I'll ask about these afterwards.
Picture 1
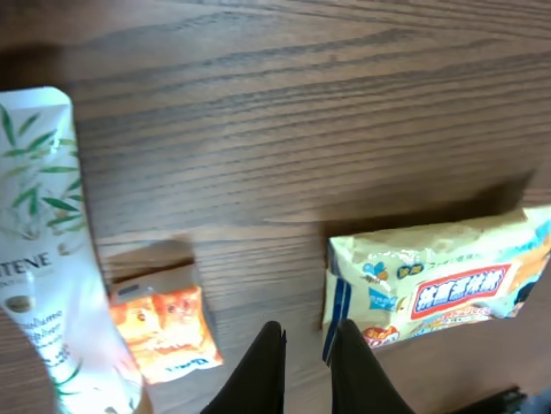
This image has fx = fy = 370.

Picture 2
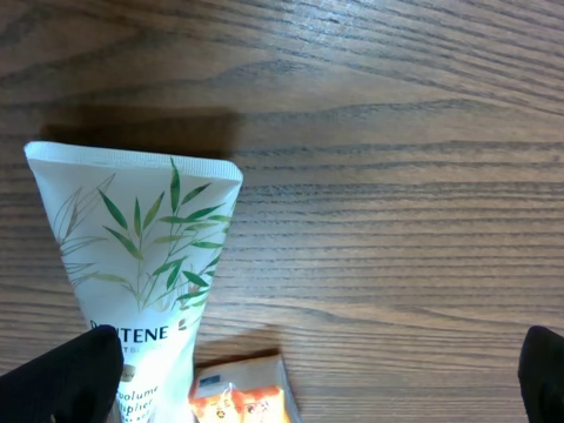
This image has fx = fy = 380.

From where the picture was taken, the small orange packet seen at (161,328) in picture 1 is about 9 in away.
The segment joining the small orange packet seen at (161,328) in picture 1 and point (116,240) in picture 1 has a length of 2 in.
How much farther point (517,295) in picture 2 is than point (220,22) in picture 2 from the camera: 3 in.
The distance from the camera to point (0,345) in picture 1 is 9 in.
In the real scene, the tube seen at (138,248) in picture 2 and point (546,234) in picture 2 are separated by 8 in, point to point.
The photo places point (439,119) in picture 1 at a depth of 10 in.
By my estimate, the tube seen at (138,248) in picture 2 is 6 in from the camera.
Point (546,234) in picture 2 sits 8 in from the camera.
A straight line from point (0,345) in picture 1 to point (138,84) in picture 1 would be 7 in long.
